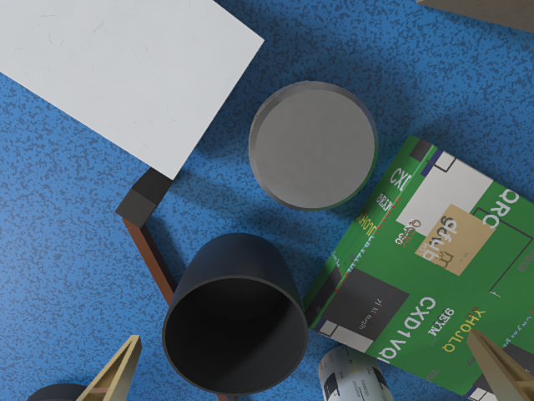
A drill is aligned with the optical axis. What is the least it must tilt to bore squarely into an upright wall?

70°

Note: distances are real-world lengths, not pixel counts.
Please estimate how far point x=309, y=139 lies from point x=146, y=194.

11 centimeters

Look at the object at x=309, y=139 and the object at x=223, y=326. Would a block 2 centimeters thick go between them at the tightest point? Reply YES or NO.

YES

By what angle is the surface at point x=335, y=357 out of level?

90°

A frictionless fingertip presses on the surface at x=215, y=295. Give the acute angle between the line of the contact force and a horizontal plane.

90°

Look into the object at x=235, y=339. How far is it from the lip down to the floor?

7 centimeters

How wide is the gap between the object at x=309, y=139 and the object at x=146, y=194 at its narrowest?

5 centimeters

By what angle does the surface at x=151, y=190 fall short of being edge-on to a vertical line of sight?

0°

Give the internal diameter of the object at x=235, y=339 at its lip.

9 centimeters

